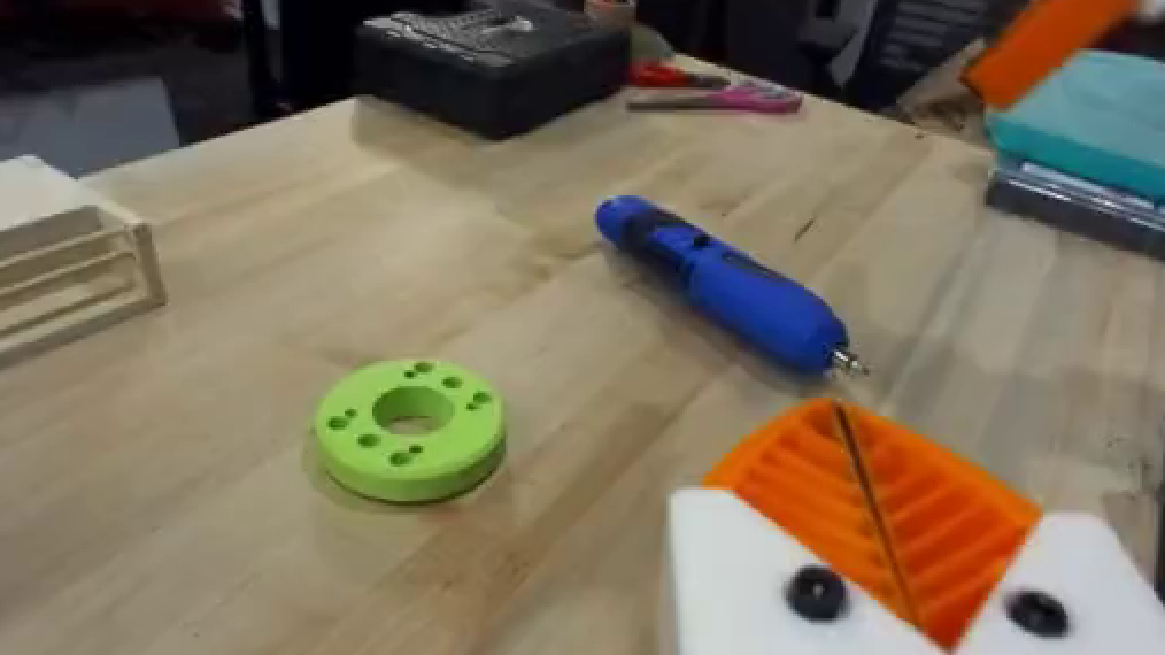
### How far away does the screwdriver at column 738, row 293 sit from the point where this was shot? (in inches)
19.8 inches.

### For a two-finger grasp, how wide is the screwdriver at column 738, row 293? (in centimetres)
4.2 centimetres.

